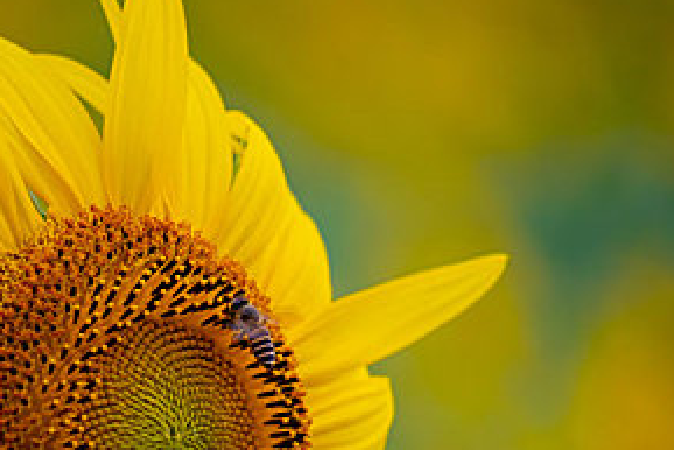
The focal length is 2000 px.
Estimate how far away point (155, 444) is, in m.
0.335
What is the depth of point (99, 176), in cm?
35.5
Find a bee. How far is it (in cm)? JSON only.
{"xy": [253, 329], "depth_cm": 35.1}
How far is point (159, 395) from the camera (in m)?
0.341
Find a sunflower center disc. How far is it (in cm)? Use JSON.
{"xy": [127, 441], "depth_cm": 33.3}
